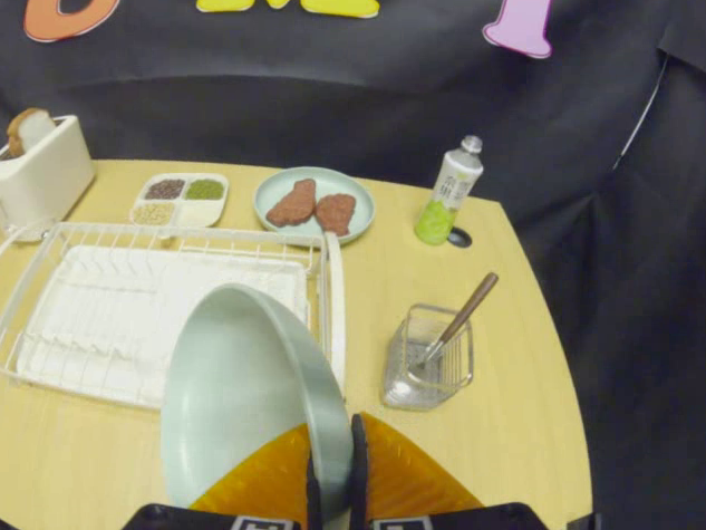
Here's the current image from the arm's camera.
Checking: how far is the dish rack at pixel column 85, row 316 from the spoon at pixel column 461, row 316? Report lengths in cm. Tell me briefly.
About 47.8 centimeters, straight-line.
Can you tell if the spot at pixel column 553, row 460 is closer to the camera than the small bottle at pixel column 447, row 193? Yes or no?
Yes
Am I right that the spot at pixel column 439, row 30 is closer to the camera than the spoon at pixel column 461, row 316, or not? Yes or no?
No
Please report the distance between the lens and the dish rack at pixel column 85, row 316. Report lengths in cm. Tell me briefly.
About 38.1 centimeters.
